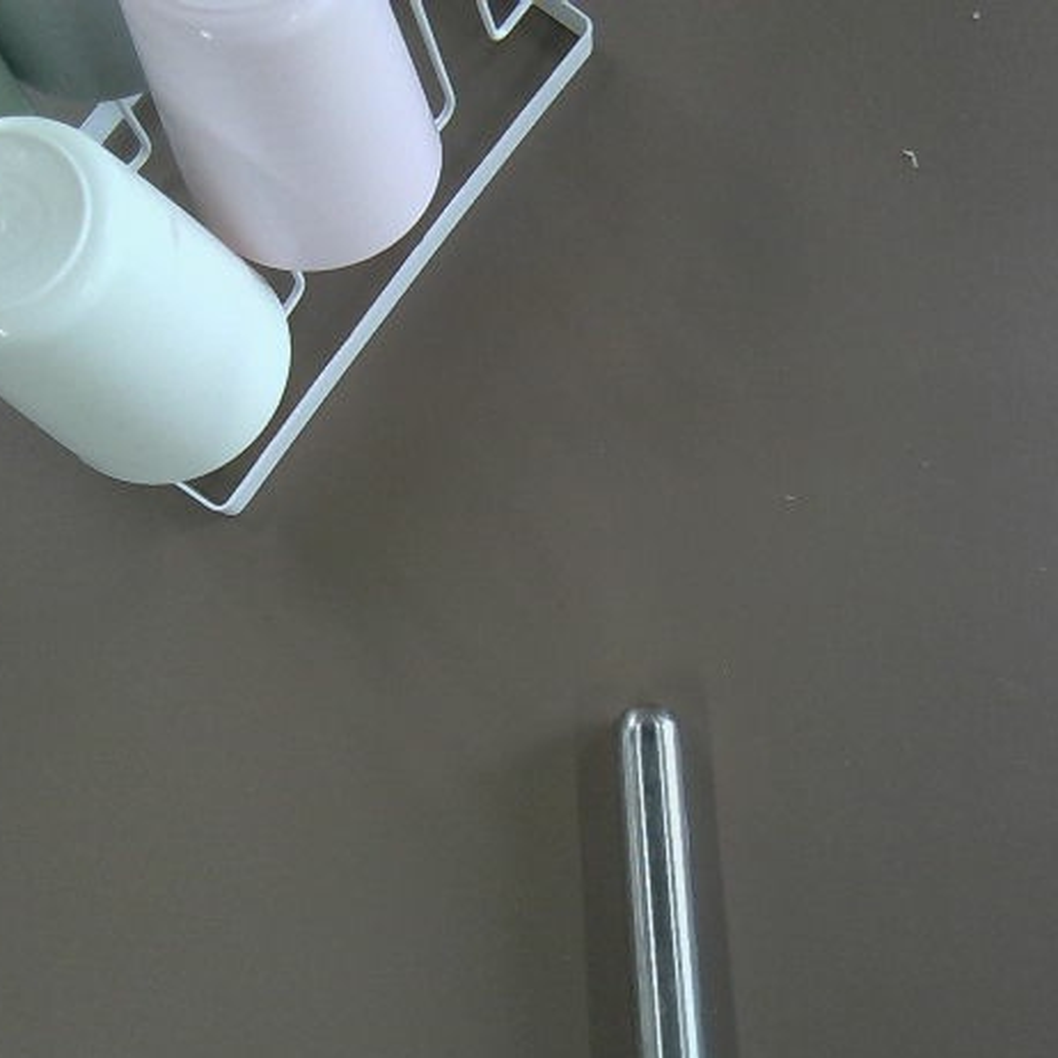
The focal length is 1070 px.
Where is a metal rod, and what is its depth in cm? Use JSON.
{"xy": [658, 825], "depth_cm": 36.3}
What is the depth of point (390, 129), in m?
0.282
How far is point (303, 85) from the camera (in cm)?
25.4
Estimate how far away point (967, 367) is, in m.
0.395
